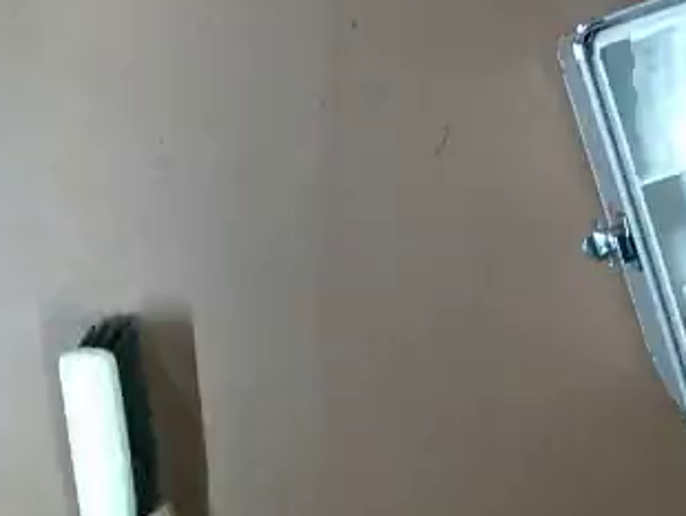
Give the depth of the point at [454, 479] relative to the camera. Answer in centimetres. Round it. Approx. 63 centimetres.
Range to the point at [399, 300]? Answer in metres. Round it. Approx. 0.61 metres.
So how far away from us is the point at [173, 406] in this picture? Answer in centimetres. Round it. Approx. 65 centimetres.
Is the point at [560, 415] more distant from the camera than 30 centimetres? Yes.
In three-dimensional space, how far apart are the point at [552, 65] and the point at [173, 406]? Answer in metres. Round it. Approx. 0.37 metres.
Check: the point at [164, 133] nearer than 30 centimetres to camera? No.
